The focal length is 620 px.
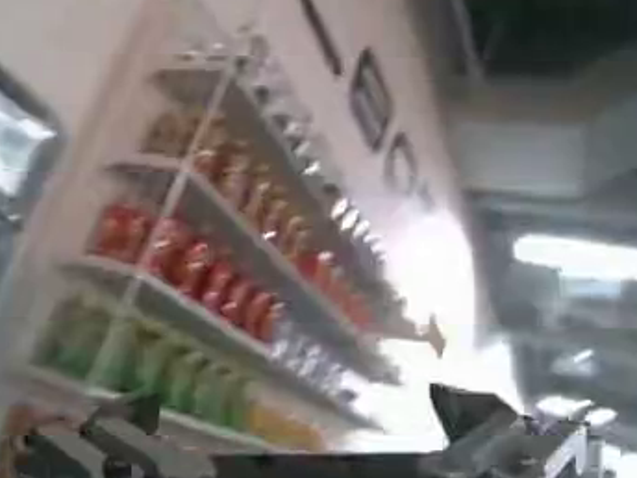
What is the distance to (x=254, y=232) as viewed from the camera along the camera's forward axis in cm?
200.0

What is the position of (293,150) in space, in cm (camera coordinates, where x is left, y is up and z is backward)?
(9.0, 30.0, -211.9)

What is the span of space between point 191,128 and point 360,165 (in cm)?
198.3

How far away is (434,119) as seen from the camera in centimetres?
484.6

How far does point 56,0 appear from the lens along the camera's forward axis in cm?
158.5

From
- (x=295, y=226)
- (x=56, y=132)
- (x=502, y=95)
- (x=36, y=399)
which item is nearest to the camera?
(x=56, y=132)

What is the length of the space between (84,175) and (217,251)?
504mm

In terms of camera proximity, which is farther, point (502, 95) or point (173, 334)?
point (502, 95)

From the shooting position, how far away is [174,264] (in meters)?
1.820

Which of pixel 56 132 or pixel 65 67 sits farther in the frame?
pixel 65 67

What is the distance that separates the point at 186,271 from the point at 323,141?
1.473 metres

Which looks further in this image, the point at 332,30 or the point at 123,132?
the point at 332,30

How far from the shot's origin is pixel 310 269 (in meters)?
2.562

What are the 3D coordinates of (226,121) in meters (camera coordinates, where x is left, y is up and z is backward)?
(0.283, 0.357, -1.864)

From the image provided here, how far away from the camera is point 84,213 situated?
1.715 metres

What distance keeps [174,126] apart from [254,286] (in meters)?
0.721

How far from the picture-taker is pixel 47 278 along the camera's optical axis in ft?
5.390

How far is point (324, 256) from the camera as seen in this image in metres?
2.699

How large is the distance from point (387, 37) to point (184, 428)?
266.6cm

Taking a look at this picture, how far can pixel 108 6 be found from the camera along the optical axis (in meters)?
1.748

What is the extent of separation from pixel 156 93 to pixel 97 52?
8.04 inches

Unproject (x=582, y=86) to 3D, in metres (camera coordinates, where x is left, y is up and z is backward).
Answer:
(-1.919, 1.114, -4.657)

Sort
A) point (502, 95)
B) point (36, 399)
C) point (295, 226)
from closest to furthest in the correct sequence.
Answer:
point (36, 399), point (295, 226), point (502, 95)
